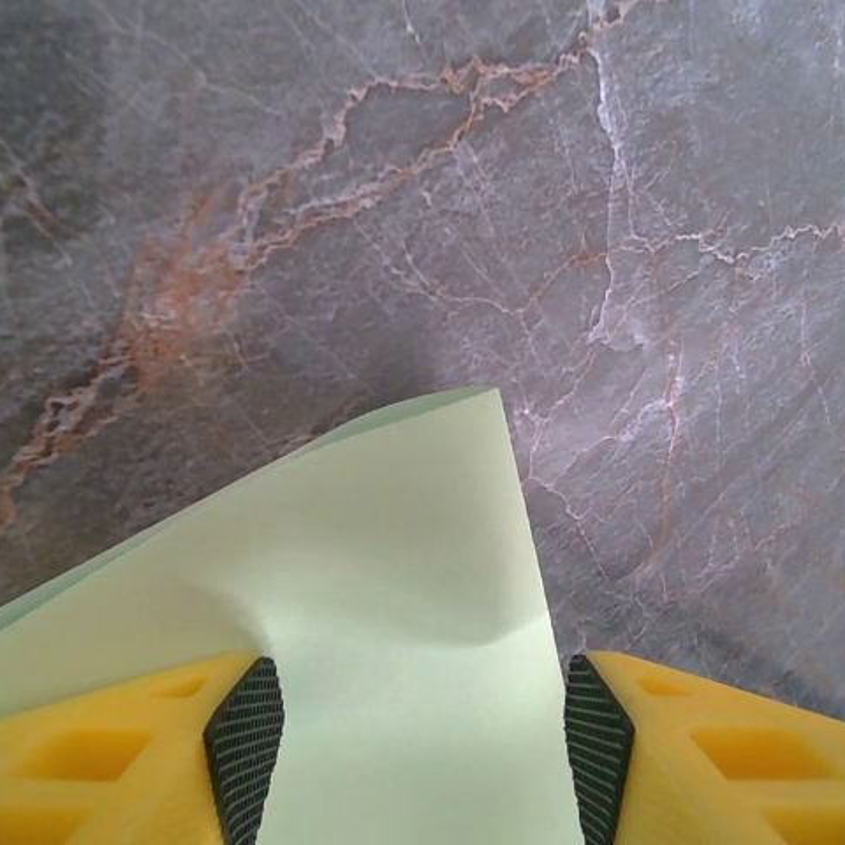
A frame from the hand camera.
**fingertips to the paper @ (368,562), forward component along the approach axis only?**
Approx. 0.3 in

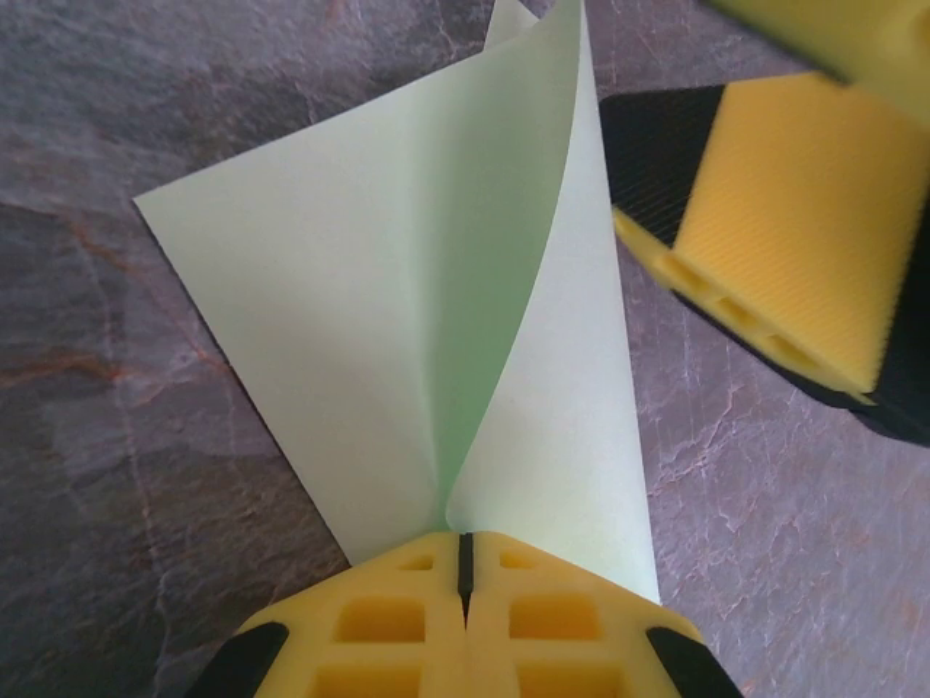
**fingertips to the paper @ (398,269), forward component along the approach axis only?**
Approx. 0.4 in

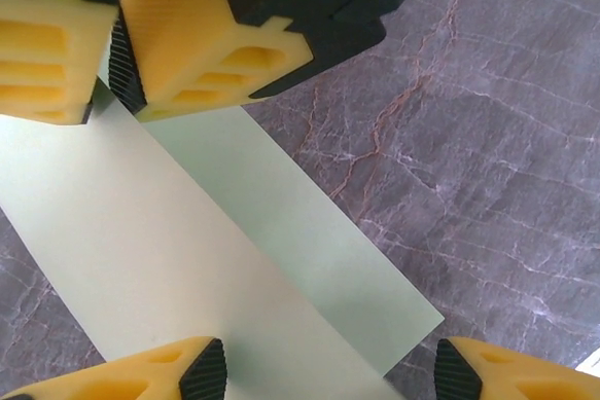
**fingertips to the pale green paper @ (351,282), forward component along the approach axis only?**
Approx. 1.5 in

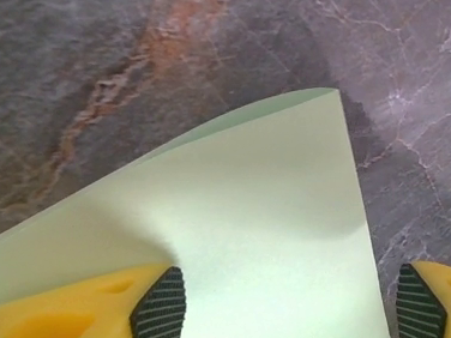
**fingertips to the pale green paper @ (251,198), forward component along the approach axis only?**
Approx. 0.3 in

